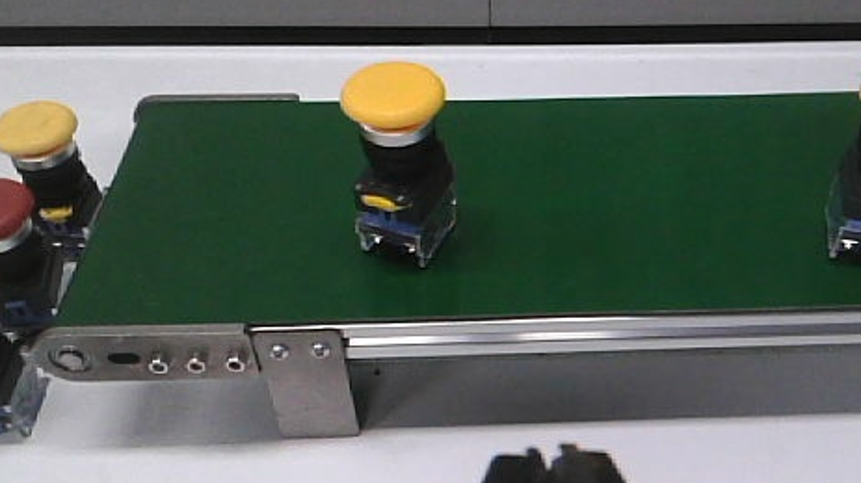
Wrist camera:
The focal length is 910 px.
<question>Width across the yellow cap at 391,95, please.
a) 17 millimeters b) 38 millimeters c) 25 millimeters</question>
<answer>b) 38 millimeters</answer>
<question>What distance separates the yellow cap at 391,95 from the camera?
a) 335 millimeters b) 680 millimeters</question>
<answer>a) 335 millimeters</answer>
